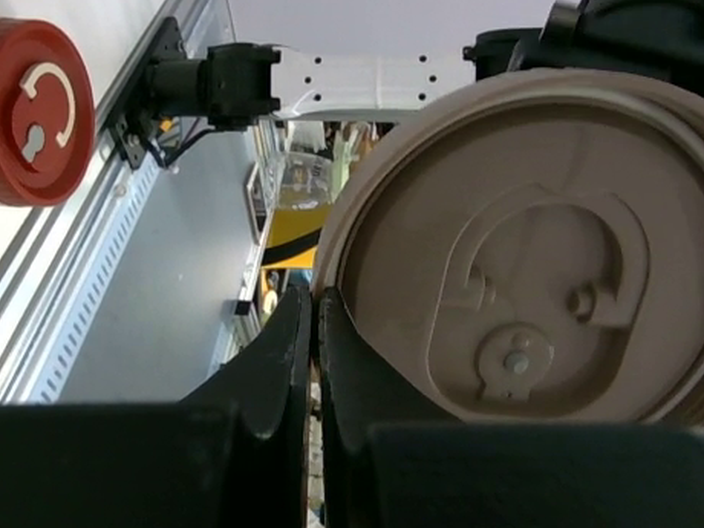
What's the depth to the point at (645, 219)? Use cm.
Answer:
Depth: 15.0 cm.
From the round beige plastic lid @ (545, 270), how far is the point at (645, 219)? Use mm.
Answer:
I get 26 mm.
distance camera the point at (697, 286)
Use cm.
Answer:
The camera is 15.9 cm from the point at (697, 286).
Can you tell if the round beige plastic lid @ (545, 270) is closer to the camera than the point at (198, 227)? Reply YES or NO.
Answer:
YES
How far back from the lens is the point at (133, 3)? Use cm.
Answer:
Its depth is about 58.6 cm.
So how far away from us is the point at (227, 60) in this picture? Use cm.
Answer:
It's 58.1 cm away.
